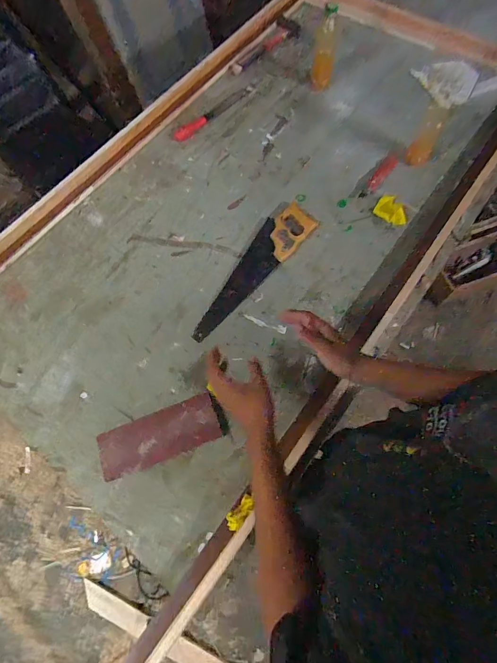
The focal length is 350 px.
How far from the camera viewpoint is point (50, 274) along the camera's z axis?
0.863 metres

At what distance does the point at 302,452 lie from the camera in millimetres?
650

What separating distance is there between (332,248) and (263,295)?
20.6 centimetres

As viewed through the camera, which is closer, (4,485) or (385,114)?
(385,114)

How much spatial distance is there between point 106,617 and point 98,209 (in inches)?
57.59

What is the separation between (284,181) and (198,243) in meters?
0.316

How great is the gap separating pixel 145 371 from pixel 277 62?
1119mm

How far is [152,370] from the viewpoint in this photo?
76.3 cm

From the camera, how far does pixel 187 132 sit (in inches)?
39.70

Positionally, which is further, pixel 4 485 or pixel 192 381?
pixel 4 485

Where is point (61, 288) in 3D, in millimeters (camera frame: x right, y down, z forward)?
(-453, -103, 846)

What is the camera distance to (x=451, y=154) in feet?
3.085

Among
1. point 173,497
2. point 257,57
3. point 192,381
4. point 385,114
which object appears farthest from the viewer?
point 257,57

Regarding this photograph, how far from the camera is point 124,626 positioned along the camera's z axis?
1.300 meters

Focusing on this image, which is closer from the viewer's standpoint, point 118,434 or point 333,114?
point 118,434

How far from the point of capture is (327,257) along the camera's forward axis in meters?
0.833

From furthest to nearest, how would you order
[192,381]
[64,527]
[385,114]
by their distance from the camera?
[64,527], [385,114], [192,381]

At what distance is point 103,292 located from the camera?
2.750 feet

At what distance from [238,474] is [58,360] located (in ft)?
1.528

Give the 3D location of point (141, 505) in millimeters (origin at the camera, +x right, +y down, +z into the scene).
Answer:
(-200, 325, 653)

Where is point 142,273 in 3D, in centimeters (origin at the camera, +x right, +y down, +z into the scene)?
(-25.8, -14.2, 85.4)

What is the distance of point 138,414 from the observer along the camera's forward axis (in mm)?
715

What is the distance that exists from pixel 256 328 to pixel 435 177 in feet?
2.254
